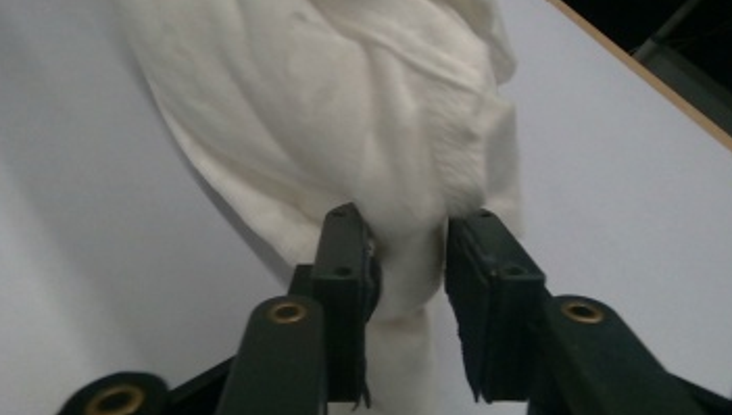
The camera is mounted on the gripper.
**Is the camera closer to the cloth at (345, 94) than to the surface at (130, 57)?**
yes

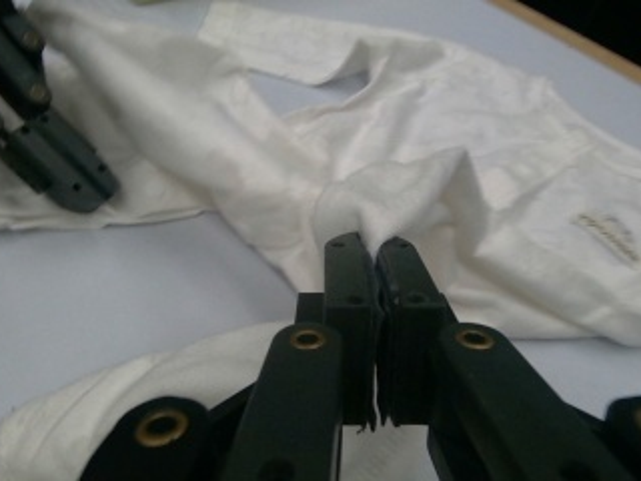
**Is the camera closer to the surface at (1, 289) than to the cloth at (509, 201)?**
yes

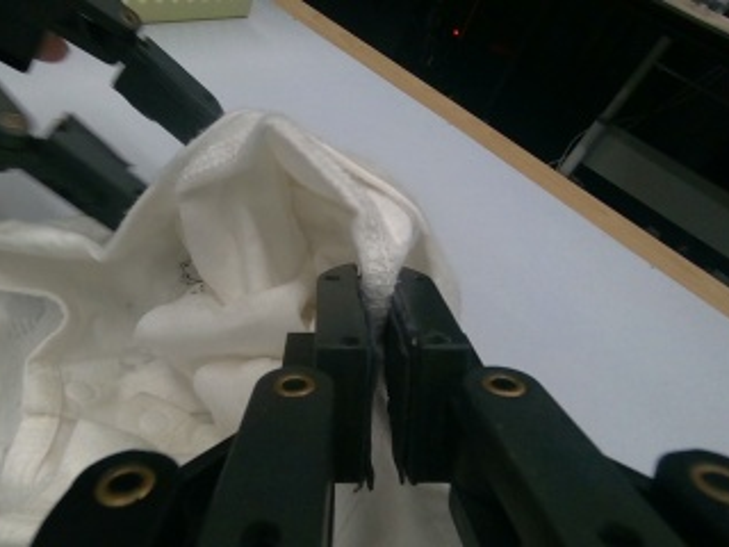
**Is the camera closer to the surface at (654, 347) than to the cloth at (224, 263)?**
no

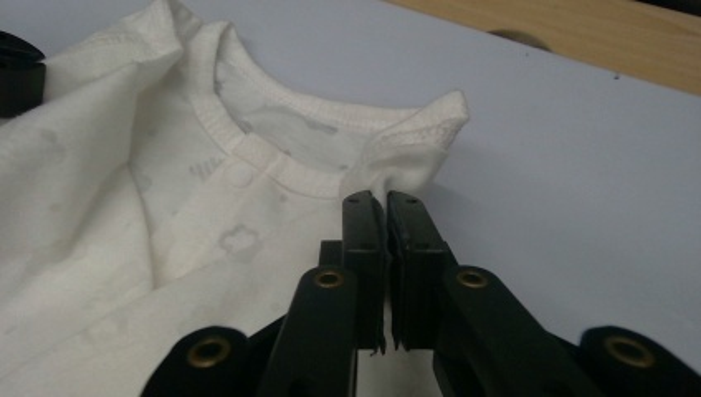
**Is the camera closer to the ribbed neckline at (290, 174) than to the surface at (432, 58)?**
yes

